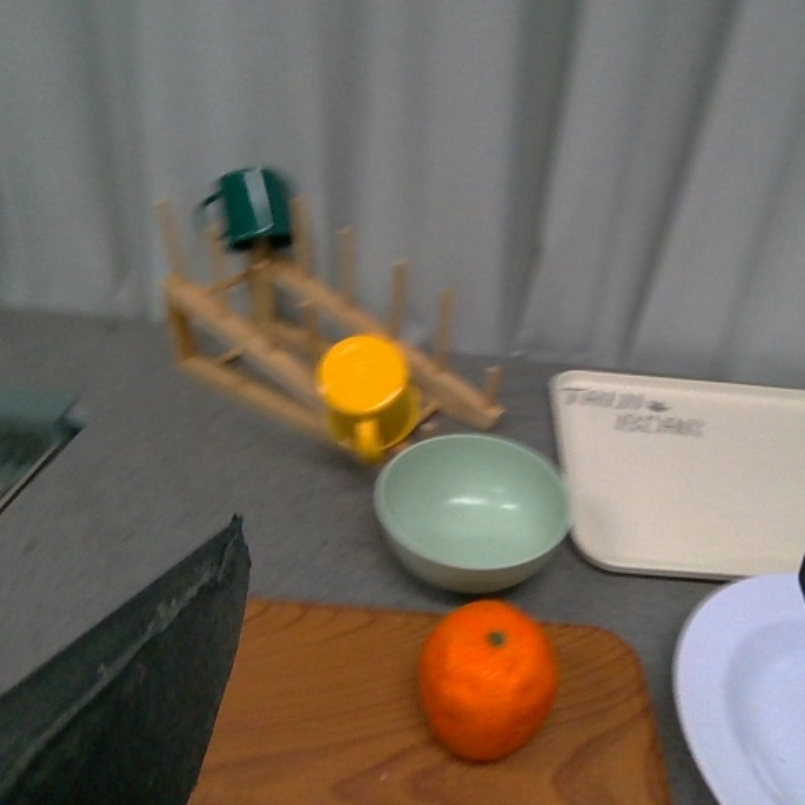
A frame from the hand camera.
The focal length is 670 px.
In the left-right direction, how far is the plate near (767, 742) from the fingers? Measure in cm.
right 17.2
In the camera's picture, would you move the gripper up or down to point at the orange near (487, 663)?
down
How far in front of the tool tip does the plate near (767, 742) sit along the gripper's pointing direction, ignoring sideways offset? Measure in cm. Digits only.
16.0
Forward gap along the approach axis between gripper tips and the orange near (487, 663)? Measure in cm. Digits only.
14.8
